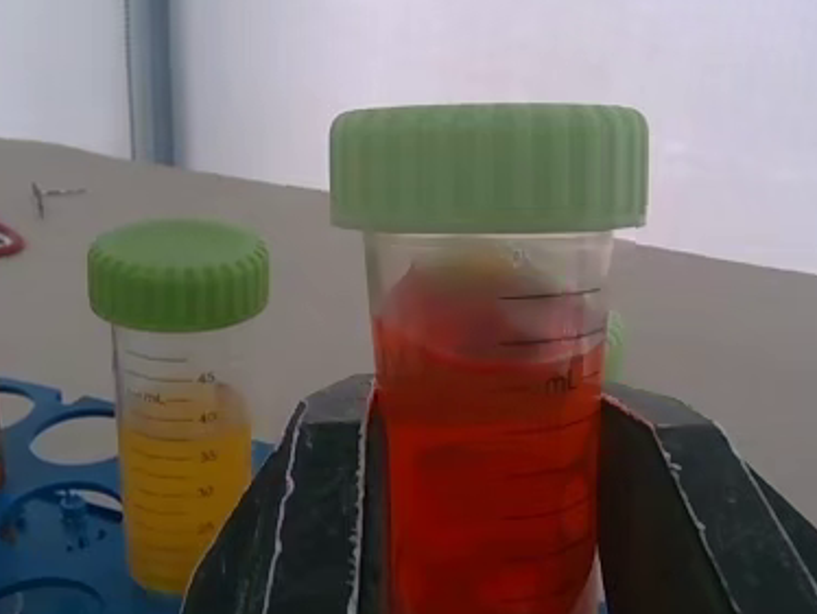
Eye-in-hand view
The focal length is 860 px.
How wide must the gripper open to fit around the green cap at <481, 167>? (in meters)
0.011 meters

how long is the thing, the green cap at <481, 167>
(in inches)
1.2 inches

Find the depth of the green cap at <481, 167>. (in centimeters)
7.8 centimeters

